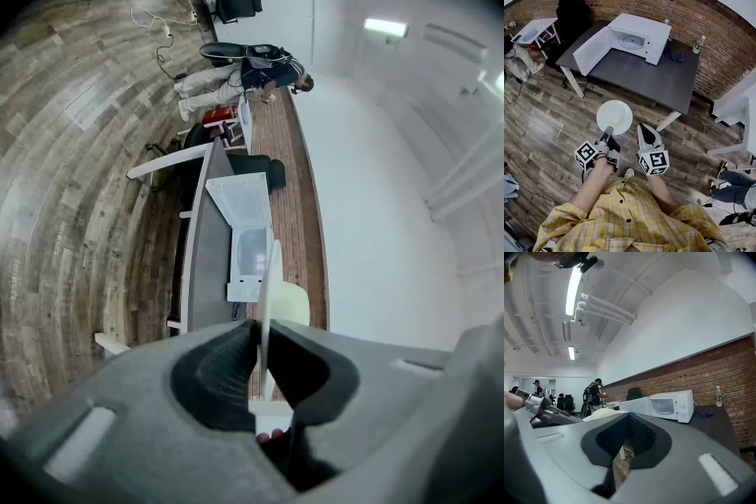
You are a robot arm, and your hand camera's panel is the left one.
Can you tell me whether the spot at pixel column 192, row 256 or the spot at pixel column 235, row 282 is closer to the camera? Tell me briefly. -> Pretty sure it's the spot at pixel column 192, row 256.
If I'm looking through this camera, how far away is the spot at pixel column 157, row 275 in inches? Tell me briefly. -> Maybe 48.2 inches.
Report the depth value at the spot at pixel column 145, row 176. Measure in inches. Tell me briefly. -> Looks like 40.6 inches.
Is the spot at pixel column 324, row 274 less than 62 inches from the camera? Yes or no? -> yes
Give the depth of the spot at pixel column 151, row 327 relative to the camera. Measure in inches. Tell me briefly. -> Depth: 42.4 inches.
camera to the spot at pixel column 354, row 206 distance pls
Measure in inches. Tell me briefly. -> 45.8 inches, roughly.
